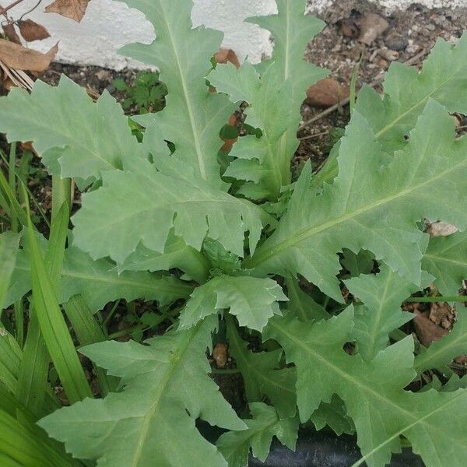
What gripper opening do I need for the grass blade seen at [54, 314] in millimetres?
Answer: 17
For a two-finger grasp, how wide is the fallen leaf fragment seen at [326, 93] in millimetres?
Answer: 26
I need the width of the green leafy plant seen at [143, 92]. I need it in millimetres.
Answer: 48
Could you work out the distance between the grass blade seen at [54, 314] and the twig on soil seen at [346, 100] in millimetres?
Answer: 355
How much does the twig on soil seen at [346, 100] measure along its longest side in millimetres?
Answer: 144
I'm wondering how far the green leafy plant seen at [143, 92] is from the fallen leaf fragment seen at [326, 93]. I need it in millimetres.
Answer: 172
